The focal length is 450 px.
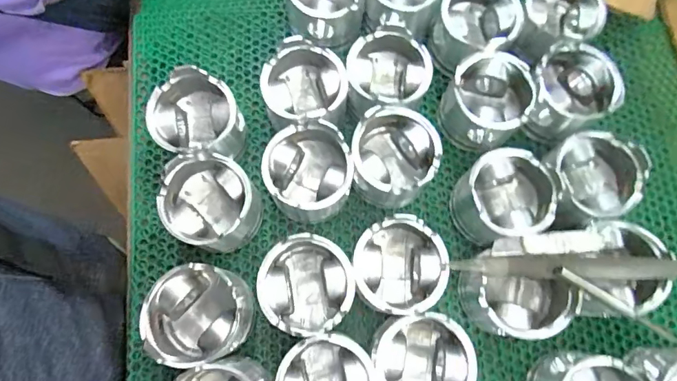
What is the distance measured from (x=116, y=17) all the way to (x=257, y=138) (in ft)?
1.265

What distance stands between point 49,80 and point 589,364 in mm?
918

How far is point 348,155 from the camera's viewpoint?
0.463 meters

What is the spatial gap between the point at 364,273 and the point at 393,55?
0.843ft

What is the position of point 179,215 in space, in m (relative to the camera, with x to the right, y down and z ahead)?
(-0.159, 0.025, 0.450)

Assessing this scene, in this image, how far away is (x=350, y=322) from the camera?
0.496 m

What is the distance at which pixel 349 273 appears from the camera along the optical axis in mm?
432

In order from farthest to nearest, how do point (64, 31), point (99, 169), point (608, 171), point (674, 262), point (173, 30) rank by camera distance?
point (99, 169)
point (64, 31)
point (173, 30)
point (608, 171)
point (674, 262)

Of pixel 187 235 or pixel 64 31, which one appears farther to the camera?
pixel 64 31

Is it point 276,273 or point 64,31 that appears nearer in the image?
point 276,273

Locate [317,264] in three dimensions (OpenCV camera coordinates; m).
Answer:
(-0.023, 0.079, 0.481)

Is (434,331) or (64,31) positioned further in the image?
(64,31)

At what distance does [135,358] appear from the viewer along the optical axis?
1.578 feet

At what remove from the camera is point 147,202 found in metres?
0.521

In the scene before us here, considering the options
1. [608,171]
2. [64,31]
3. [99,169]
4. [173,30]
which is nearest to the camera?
[608,171]

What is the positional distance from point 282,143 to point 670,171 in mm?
459

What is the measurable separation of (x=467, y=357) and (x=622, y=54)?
1.441 ft

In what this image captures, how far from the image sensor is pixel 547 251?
0.428 m

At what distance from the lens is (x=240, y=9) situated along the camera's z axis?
0.580 meters

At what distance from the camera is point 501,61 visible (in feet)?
1.617

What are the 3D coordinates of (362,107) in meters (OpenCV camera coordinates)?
(0.026, -0.089, 0.478)

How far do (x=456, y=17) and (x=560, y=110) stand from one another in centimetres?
15.7

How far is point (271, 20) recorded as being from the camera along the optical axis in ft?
1.899
